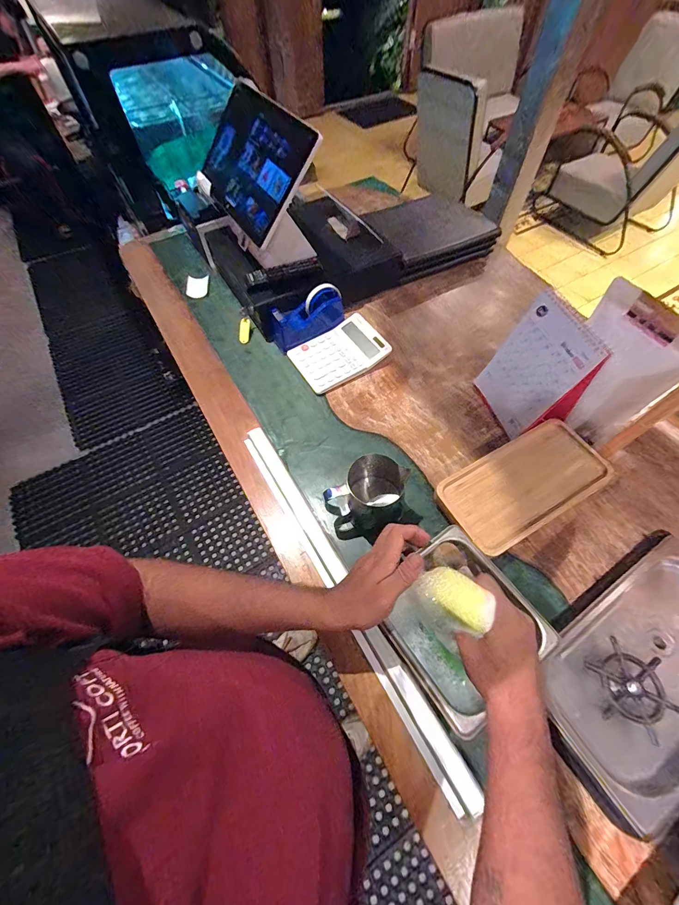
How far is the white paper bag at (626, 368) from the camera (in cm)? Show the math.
Endpoints: (619, 277), (619, 433)
Actual size ≈ 24.9 cm
Size in pixels = 433 - 277 = 156 px
Focal length ≈ 340 px
Distance = focal length * actual size / size in pixels = 340 * 24.9 / 156 = 54.3 cm
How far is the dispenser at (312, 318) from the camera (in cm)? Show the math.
Endpoints: (273, 336), (341, 298)
Actual size ≈ 16.9 cm
Size in pixels = sqrt((341 - 273)^2 + (336 - 298)^2) = 78 px
Distance = focal length * actual size / size in pixels = 340 * 16.9 / 78 = 73.7 cm
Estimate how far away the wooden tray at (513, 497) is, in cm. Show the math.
Endpoints: (459, 526), (584, 441)
Actual size ≈ 25.3 cm
Size in pixels = sqrt((584 - 459)^2 + (526 - 441)^2) = 151 px
Distance = focal length * actual size / size in pixels = 340 * 25.3 / 151 = 57.0 cm
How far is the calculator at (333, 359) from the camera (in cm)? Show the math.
Endpoints: (301, 376), (378, 332)
Actual size ≈ 18.9 cm
Size in pixels = sqrt((378 - 301)^2 + (376 - 332)^2) = 89 px
Distance = focal length * actual size / size in pixels = 340 * 18.9 / 89 = 72.2 cm
